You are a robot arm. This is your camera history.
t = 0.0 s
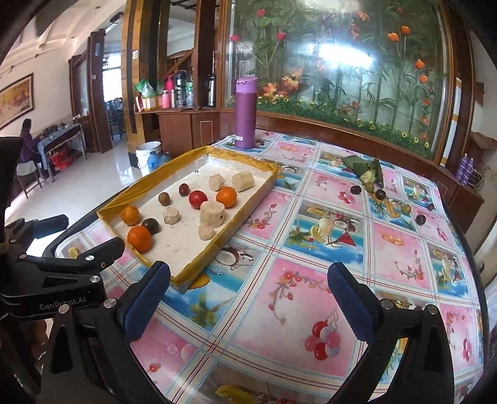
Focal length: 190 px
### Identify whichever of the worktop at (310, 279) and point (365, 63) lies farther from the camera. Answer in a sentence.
I think point (365, 63).

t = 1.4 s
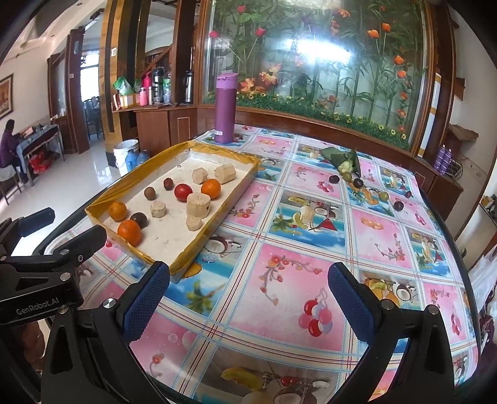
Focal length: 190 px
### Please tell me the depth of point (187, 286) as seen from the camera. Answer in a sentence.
It's 19.5 cm away.

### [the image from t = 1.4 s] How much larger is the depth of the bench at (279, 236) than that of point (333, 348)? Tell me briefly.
Close to 13.1 cm.

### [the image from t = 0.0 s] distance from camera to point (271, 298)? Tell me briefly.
Roughly 19.4 cm from the viewpoint.

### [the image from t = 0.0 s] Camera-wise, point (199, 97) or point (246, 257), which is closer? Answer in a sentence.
Point (246, 257) is closest.

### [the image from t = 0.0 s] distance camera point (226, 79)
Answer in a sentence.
I'd say 128.7 cm.

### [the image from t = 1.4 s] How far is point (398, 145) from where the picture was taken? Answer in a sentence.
Point (398, 145) sits about 105.6 cm away.

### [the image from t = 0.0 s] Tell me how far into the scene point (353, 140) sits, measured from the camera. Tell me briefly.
Somewhere near 111.0 cm.

